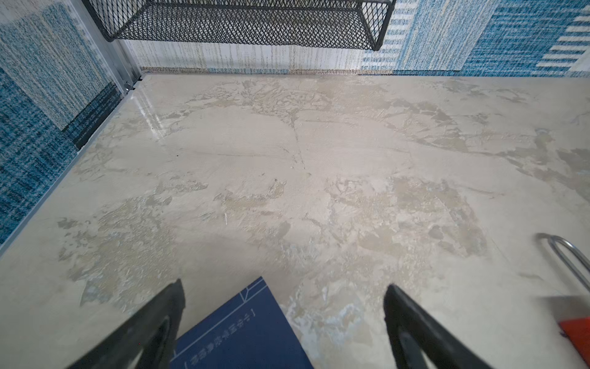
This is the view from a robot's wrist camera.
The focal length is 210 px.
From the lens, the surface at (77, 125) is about 31.3 centimeters away.
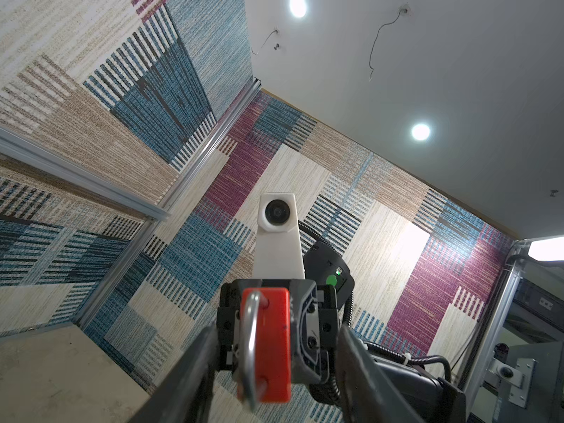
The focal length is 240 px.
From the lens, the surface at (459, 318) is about 73.2 centimeters away.
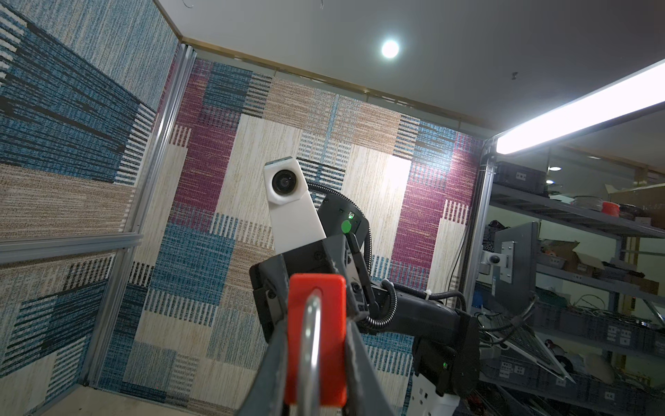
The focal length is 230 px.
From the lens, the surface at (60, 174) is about 47.6 centimeters away.
